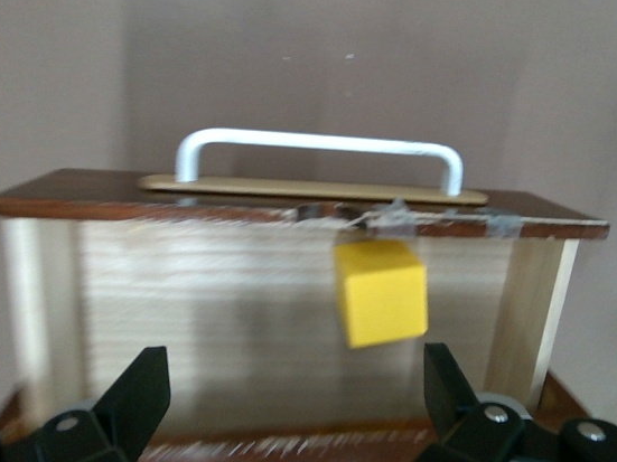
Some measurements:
The end effector points straight at the handle after shifting 62 millimeters to the left and 74 millimeters up.
The approach-axis offset between the TCP and the handle is 74 millimeters.
Getting the TCP in line with the yellow block takes 41 millimeters to the right and 9 millimeters up.
Along the tool axis, the yellow block sits beyond the tool tip by 73 millimeters.
